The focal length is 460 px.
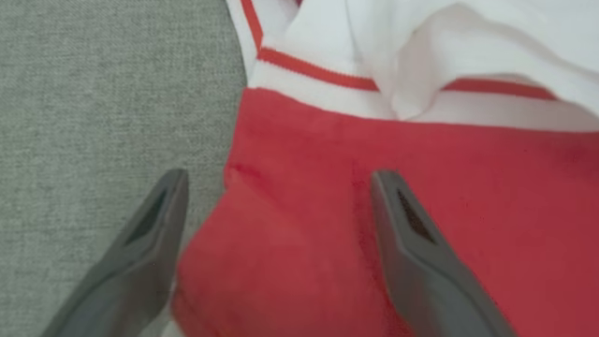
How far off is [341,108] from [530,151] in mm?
49

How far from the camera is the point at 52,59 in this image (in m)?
0.131

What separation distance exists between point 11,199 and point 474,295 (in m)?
0.112

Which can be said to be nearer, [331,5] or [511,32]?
[511,32]

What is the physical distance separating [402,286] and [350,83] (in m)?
0.054

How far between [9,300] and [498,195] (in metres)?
0.122

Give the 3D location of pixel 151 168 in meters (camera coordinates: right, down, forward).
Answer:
(-0.040, 0.000, 0.121)

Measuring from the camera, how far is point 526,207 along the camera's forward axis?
0.382ft

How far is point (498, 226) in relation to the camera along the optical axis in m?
0.114

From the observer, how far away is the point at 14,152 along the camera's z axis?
0.395 ft

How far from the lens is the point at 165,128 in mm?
125

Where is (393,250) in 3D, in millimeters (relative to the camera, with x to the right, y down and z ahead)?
(17, 15, 87)

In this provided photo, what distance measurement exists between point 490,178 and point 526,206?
0.011 metres

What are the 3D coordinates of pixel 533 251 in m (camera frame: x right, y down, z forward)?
(0.056, 0.020, 0.114)

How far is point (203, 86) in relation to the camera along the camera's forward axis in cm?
13.1

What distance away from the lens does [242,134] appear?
0.371 feet

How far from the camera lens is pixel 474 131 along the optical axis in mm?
119

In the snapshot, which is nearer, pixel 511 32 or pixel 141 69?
pixel 511 32

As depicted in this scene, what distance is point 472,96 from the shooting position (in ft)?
0.388
